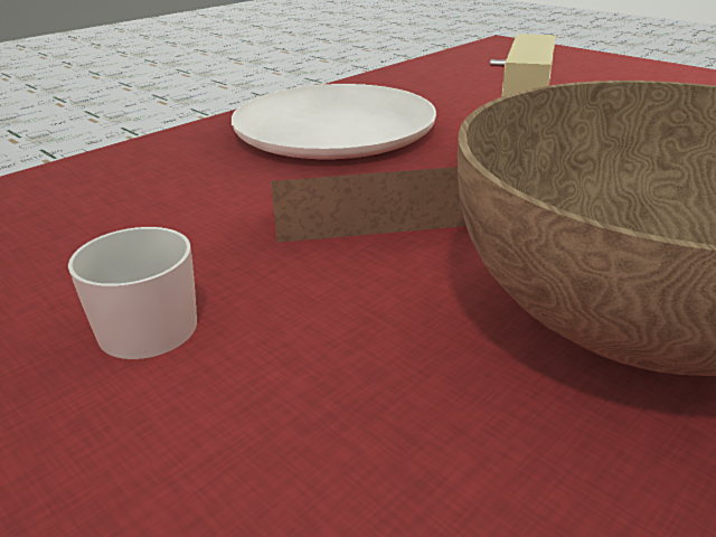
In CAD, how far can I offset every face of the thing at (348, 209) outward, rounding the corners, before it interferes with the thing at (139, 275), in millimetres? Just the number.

64

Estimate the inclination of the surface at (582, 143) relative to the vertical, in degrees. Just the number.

15

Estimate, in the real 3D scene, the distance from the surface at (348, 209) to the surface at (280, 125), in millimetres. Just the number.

182

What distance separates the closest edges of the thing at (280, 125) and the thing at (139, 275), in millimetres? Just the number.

157

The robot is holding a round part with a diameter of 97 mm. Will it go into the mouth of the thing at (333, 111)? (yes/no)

yes

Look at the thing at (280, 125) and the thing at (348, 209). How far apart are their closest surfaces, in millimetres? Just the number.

49

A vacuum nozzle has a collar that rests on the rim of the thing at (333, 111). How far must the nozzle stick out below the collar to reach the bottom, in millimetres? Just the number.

13

